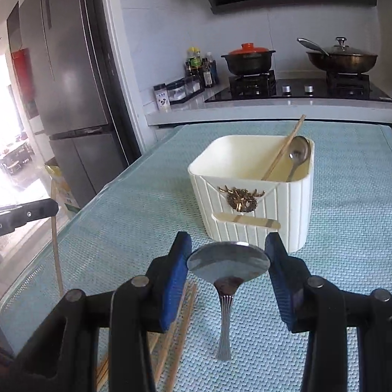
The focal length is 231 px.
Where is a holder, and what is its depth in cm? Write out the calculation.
Pixel: (249, 209)
Edge pixels: (192, 185), (312, 196)
Size in the image = sqrt((312 - 192)**2 + (196 - 185)**2) = 121 px
Real size ~ 15.4 cm
Distance from the camera = focal length * real size / size in the image = 231 * 15.4 / 121 = 29.4 cm
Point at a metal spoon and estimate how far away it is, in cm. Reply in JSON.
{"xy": [297, 153], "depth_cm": 33.5}
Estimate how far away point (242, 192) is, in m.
0.274
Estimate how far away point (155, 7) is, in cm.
87.2
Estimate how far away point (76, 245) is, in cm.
38.7
